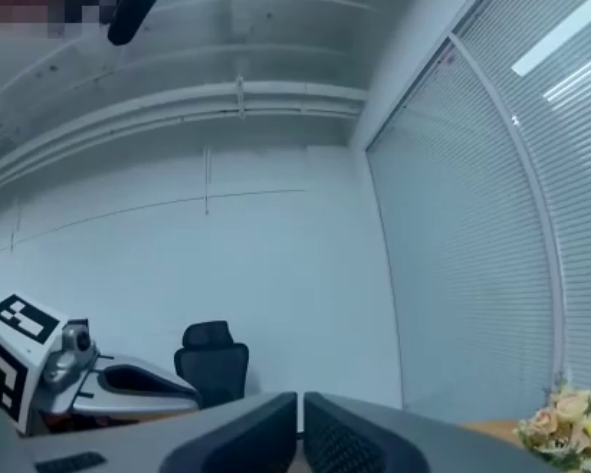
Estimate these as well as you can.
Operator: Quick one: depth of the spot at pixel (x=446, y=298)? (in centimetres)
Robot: Somewhere near 97.9 centimetres.
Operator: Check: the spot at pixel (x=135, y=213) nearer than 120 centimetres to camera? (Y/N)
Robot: N
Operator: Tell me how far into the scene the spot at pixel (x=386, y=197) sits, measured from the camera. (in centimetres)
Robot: Estimated at 154.7 centimetres.
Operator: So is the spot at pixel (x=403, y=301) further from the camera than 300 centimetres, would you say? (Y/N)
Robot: N
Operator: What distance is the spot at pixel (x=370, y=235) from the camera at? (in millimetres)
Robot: Roughly 1762 millimetres.
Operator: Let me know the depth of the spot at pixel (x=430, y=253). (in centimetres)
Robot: Roughly 111.3 centimetres.
